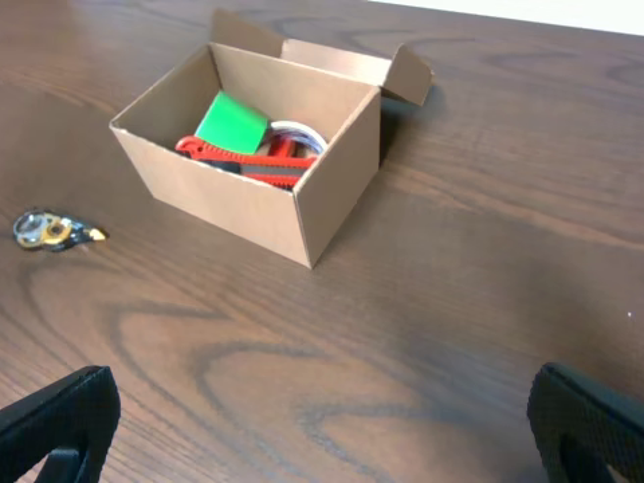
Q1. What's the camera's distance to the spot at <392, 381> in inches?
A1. Roughly 12.5 in from the viewpoint.

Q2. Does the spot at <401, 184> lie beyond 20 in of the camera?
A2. No.

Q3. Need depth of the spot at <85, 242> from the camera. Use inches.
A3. It's roughly 16.7 in from the lens.

